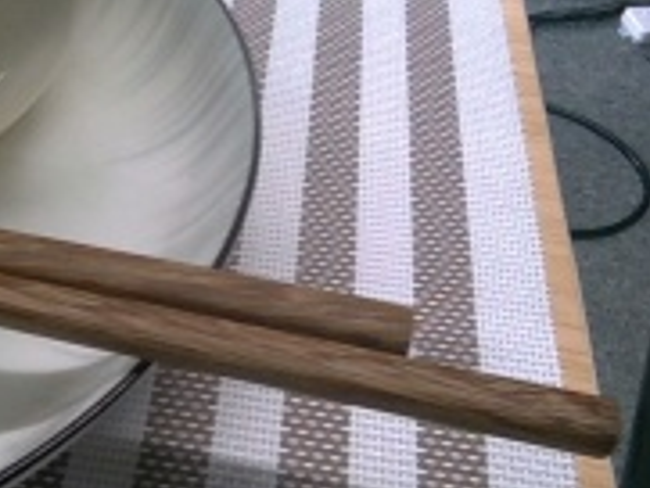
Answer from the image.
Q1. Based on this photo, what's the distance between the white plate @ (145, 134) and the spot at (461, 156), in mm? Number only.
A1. 71

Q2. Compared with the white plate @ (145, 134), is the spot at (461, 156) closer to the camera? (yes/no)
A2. no

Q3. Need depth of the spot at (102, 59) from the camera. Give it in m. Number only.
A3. 0.17

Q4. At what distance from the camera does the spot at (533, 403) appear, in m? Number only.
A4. 0.08

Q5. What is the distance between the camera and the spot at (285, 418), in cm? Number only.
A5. 13

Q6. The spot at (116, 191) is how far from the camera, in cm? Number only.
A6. 15

